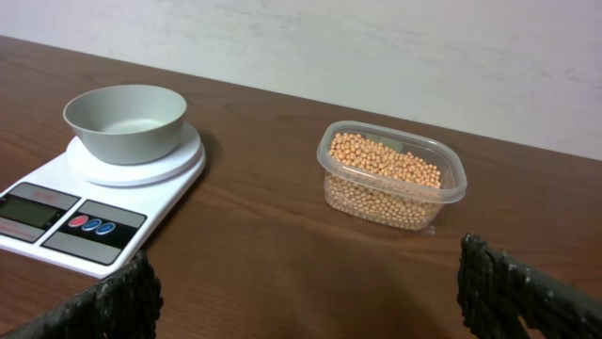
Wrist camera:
In a straight line, how far is the white scale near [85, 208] from the fingertips? I need it in inches. 11.2
left or right of the jaws: the bowl near [124, 118] left
What is the depth gap between the gripper fingertips and the bowl near [124, 118], along the approach direction only? I need it in inches. 11.7
